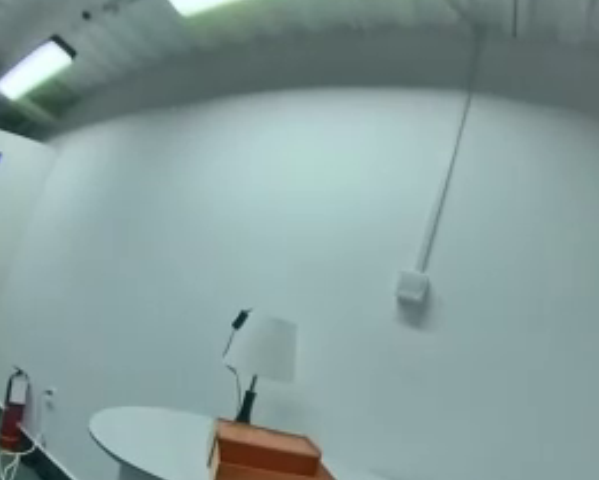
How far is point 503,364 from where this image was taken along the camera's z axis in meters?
0.833

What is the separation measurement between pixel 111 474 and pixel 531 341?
1.776 m

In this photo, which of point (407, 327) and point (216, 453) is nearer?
point (216, 453)

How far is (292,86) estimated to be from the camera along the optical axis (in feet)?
5.802

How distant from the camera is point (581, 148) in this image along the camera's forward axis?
1.041 meters

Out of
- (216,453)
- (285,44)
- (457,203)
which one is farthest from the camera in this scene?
(285,44)

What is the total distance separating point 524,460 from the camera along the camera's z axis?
679 millimetres

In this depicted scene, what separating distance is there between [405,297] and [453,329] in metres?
0.177

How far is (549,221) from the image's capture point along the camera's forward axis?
970 mm

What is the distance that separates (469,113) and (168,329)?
1.471m

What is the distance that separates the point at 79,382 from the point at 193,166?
4.001ft

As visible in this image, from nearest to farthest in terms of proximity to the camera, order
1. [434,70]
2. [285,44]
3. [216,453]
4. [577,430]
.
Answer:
[216,453]
[577,430]
[434,70]
[285,44]

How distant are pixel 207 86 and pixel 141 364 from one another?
157.4cm

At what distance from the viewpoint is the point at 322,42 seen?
1.861 meters

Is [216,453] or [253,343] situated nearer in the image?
[216,453]

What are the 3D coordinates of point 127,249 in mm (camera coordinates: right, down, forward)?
(-877, 11, 1784)

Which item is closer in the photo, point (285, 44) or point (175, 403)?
point (175, 403)

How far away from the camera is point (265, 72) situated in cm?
192.6

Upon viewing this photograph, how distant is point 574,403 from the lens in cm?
69.4

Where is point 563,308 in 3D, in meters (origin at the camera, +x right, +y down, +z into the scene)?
(0.766, 0.153, 0.831)

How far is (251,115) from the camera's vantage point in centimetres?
178.9

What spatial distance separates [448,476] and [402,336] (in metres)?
0.447

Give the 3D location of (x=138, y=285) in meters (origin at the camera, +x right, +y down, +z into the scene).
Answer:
(-0.759, 0.182, 1.624)
